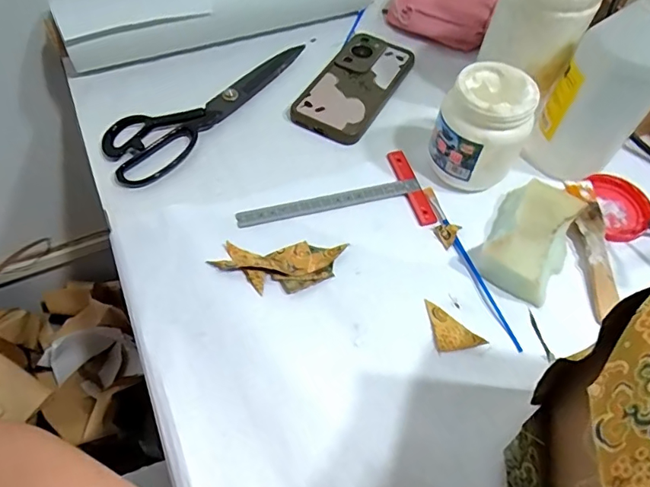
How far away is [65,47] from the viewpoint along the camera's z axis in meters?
0.477

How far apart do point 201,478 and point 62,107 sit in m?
0.453

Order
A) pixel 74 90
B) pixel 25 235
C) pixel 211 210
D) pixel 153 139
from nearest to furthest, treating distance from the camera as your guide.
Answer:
pixel 211 210
pixel 153 139
pixel 74 90
pixel 25 235

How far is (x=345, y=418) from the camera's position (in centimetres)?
32.0

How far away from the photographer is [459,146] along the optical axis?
1.334 ft

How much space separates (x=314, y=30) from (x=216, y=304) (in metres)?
0.387

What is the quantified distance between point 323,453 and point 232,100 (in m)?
0.347

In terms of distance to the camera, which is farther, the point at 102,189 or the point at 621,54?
the point at 102,189

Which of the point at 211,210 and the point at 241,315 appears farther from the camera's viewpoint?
the point at 211,210

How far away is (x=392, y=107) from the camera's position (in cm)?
50.7

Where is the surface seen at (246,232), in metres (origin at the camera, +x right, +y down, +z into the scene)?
(-0.067, -0.009, 0.406)

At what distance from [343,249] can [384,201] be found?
2.68 inches

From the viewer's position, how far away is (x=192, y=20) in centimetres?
50.0

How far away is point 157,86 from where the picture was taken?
55.5 centimetres

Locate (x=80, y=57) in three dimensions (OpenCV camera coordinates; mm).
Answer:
(-252, -191, 492)

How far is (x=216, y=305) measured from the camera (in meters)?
0.357

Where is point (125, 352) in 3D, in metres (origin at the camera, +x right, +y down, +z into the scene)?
(-0.333, 0.182, 0.799)

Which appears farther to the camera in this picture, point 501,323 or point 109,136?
point 109,136

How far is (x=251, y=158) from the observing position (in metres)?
0.455

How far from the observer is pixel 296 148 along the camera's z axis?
0.465 meters

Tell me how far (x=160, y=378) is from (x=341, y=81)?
350 mm

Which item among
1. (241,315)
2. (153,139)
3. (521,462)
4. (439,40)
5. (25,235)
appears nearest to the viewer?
(521,462)

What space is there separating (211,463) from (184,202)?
215 mm
